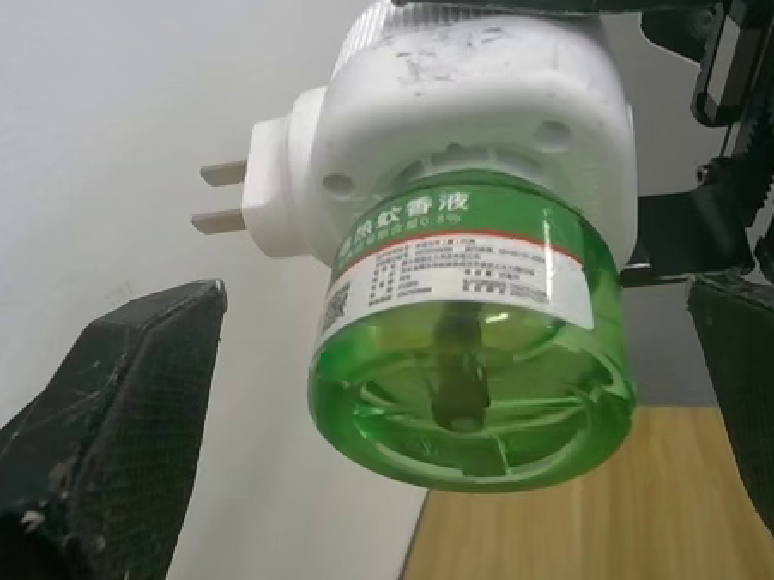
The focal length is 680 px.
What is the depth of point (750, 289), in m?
0.09
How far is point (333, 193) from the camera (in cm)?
10.2
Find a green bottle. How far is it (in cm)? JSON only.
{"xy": [465, 347], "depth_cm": 8.0}
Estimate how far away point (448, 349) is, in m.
0.08
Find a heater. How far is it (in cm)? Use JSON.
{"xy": [459, 122], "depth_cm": 9.2}
